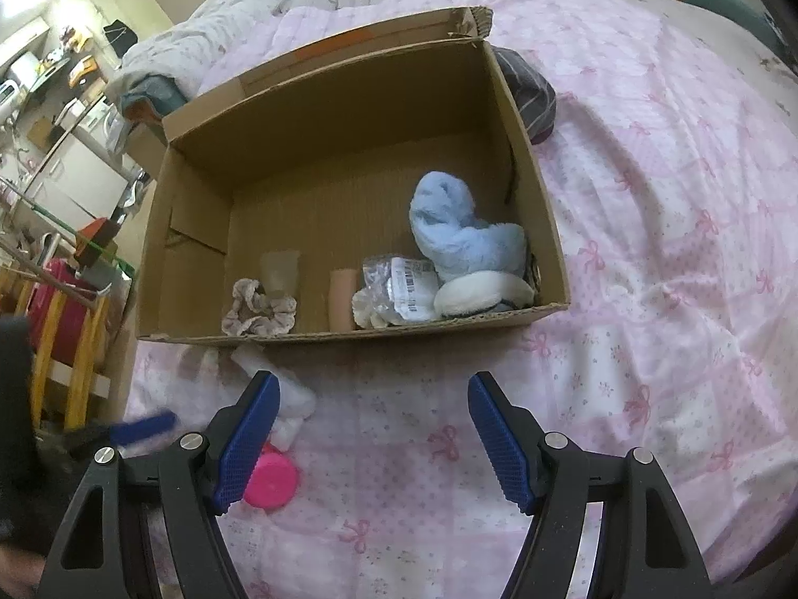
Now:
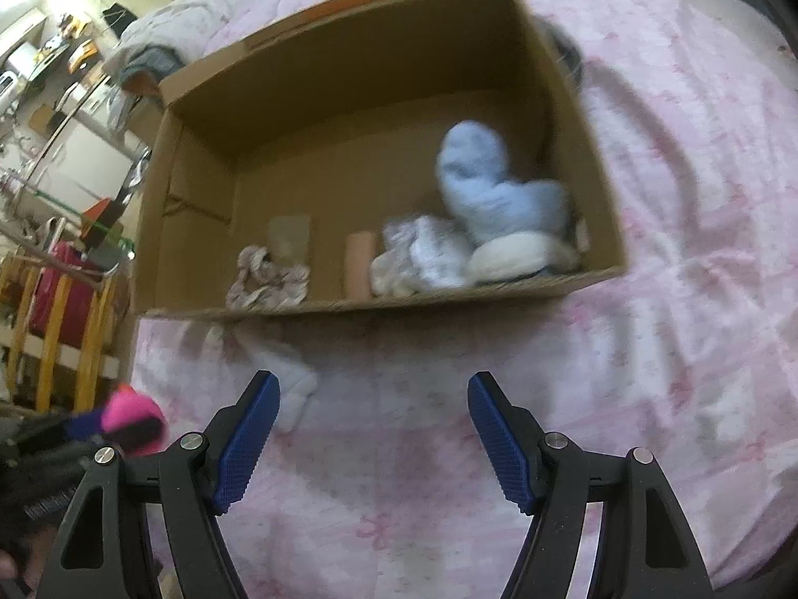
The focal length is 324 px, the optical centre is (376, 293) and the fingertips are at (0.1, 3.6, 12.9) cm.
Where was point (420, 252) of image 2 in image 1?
[393, 289]
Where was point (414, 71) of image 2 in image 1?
[395, 119]
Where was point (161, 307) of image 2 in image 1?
[163, 332]
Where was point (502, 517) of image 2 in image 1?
[472, 523]
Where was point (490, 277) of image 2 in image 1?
[451, 312]
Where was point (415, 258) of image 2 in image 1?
[389, 293]
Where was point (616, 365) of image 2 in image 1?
[573, 386]
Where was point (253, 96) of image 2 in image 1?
[248, 139]
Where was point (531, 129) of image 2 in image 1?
[502, 172]
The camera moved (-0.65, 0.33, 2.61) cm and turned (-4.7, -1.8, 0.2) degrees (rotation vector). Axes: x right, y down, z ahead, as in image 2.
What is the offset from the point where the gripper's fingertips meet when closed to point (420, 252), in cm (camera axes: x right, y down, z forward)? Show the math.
Same point in image 1: (393, 289)
Lens distortion: small
With the camera's turn undone = (393, 289) rotated by (4.7, 1.8, -0.2) degrees = (403, 262)
Disparity in x = 403 - 420 = -17 px
Pixels from centre = 403 - 376 = 27 px
Depth = (focal length * move right - pixels from centre * move ahead) / disparity = (324 * (-0.65) - 27 * 2.61) / (-17) = (-210.6 - 70.47) / (-17) = -281.07 / (-17) = 16.5 cm
Right of the camera = (x - centre x) * depth / focal length = (420 - 376) * 16.5 / 324 = 2.2 cm
Down from the camera = (y - centre y) * depth / focal length = (252 - 293) * 16.5 / 324 = -2.1 cm
From the fingertips = (right, down, depth) - fingertips = (2.2, -2.1, 16.5) - (0.1, 3.6, 12.9) = (2.1, -5.7, 3.6) cm
If I closed now, would that point be between the fingertips? no
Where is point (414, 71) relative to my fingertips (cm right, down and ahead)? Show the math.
Same point in image 1: (395, 119)
Lens distortion: too large to triangulate
Depth ≈ 20.2 cm
Right of the camera ≈ 2.9 cm
Down from the camera ≈ -16.9 cm
From the fingertips = (right, down, depth) - fingertips = (2.9, -16.9, 20.2) - (0.1, 3.6, 12.9) = (2.8, -20.5, 7.3) cm
If I closed now, would that point be between the fingertips? no
